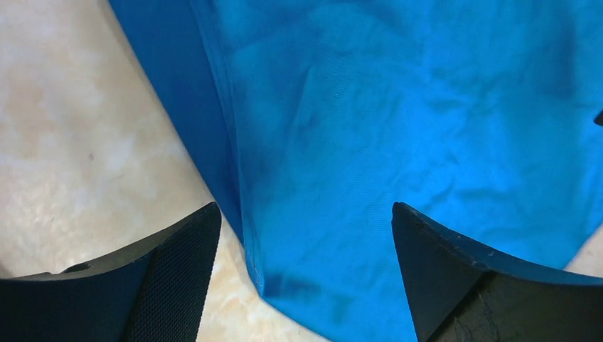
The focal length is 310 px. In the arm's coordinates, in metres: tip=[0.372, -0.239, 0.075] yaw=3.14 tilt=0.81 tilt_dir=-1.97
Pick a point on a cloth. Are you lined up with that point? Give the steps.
Cloth: at (377, 102)
Spot straight below the gripper: (274, 189)
Gap right in the picture ≈ 0.075 m
Gap up in the picture ≈ 0.057 m
Picture right, in the arm's axes = (cos(yaw), sin(yaw)) = (cos(3.14), sin(3.14)) = (-1.000, 0.002)
Picture up, in the arm's axes = (-sin(yaw), cos(yaw)) = (-0.002, -1.000)
Move = gap right × picture right + gap up × picture up = 0.075 × (-1.000, 0.002) + 0.057 × (-0.002, -1.000) = (-0.075, -0.057) m
Goal = tip + move = (0.372, -0.239) + (-0.075, -0.057) = (0.297, -0.296) m
Distance to move = √((-0.075)² + (-0.057)²) = 0.094 m
Lined up (within 0.02 m)? 0.094 ≥ 0.02, so no
